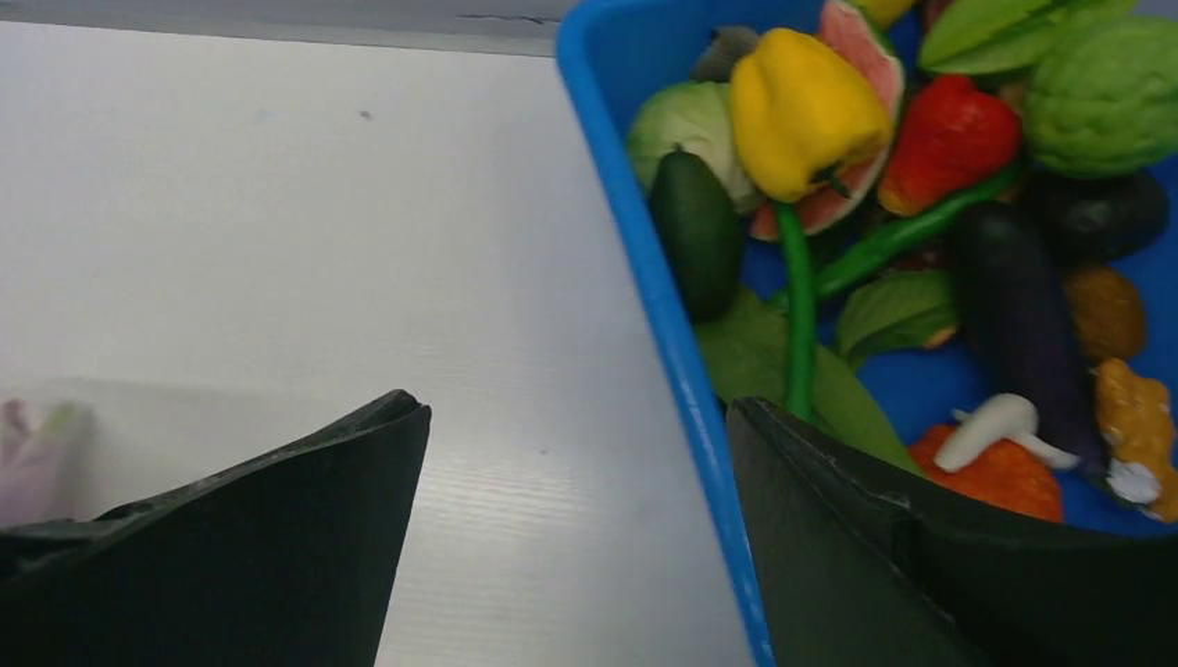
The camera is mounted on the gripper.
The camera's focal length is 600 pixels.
Query: Report the longest visible dimension of the dark purple eggplant at (1007, 285). Answer in millimeters. Number only.
Result: 141
